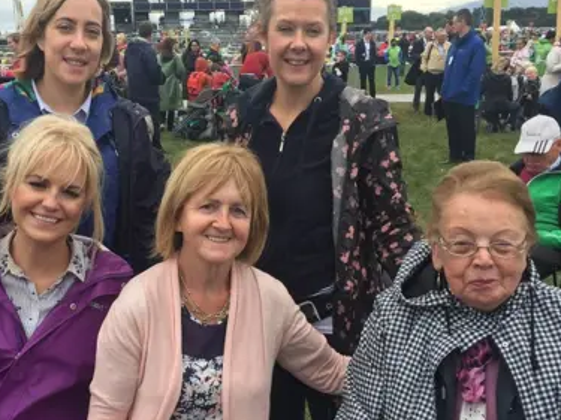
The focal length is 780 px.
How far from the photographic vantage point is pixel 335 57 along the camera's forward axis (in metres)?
24.2

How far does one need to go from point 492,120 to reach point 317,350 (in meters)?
13.4

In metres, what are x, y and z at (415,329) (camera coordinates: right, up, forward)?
(0.36, -0.32, 2.12)

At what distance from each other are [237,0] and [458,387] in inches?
2222

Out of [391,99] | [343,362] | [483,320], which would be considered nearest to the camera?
[483,320]

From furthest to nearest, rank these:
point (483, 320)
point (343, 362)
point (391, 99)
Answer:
point (391, 99) > point (343, 362) > point (483, 320)

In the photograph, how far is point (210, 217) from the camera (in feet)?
7.09

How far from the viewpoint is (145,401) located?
2108mm

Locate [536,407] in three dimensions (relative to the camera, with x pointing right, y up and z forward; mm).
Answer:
(634, -491, 1972)

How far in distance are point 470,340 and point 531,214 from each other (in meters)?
0.36

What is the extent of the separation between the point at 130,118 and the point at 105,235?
42cm

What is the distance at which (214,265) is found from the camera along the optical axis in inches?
87.3

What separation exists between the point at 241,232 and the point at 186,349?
1.18ft

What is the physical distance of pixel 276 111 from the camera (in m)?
2.63

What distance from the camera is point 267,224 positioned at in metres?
2.32

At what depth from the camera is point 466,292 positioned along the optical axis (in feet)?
6.71

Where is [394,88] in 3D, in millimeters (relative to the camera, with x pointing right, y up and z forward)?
(3765, 4020, 26837)

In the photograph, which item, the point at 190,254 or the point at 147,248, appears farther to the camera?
the point at 147,248

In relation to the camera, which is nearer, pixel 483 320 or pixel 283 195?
pixel 483 320

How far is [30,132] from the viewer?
2297 millimetres

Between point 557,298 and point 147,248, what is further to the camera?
point 147,248

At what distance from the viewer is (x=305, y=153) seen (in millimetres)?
2544

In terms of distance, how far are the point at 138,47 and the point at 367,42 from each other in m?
10.7
